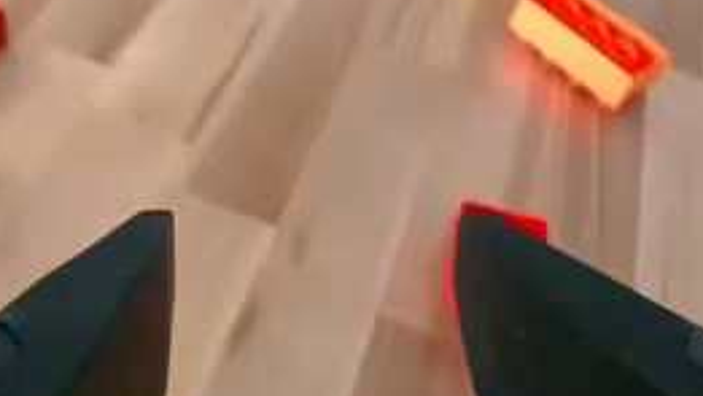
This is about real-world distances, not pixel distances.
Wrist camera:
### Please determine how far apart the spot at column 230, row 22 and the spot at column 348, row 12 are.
0.059 m.

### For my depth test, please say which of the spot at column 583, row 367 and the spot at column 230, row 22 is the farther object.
The spot at column 230, row 22.

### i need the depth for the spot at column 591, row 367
0.080 m.

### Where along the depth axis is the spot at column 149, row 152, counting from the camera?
0.337 m.

